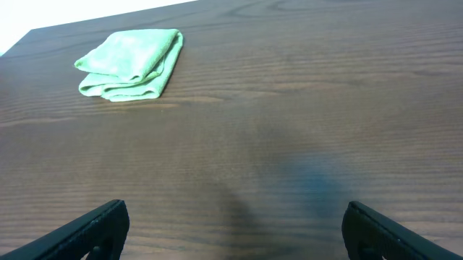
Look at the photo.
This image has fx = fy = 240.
On which side, left or right, of the fingers is the cloth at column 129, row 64?
The cloth? left.

remaining end effector advance to the cloth?
27.6 centimetres ahead.

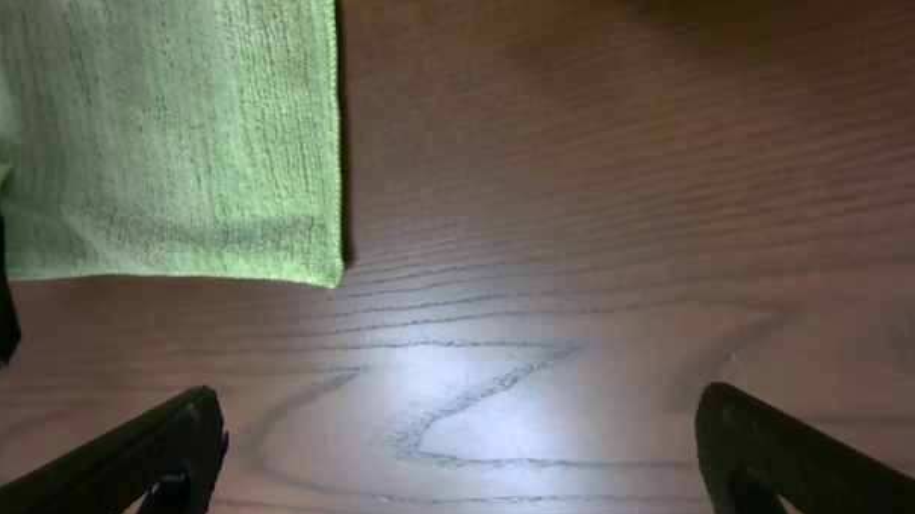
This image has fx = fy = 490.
On which side, left or right, of the fingers is the cloth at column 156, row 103?
The cloth? left.

remaining end effector advance to the cloth?
17.7 centimetres ahead.

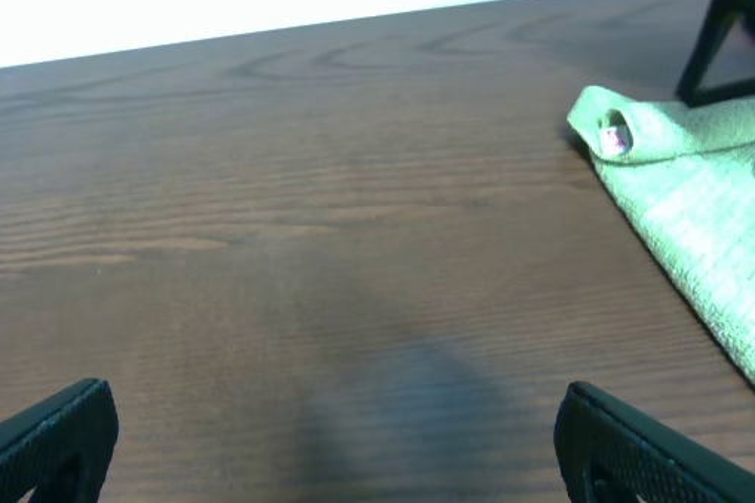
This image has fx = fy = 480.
On which side, left or right, of the fingers is the small white tag?
The small white tag? right.

remaining end effector advance to the cloth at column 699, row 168?
24.7 centimetres ahead.

